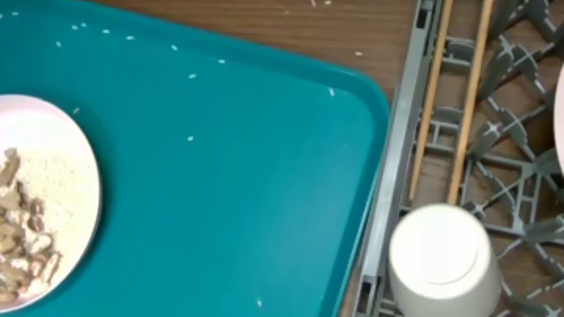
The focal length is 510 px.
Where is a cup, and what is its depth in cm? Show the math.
Location: (446, 265)
Opposite edges: (389, 284), (494, 255)
Size in the image = √((494 - 389)² + (284 - 255)²) = 109 px
Real size ≈ 6.2 cm
Depth = focal length × real size / size in the image = 510 × 6.2 / 109 = 29.0 cm
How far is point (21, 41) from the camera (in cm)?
47.5
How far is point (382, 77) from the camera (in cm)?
43.0
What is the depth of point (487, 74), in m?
0.380
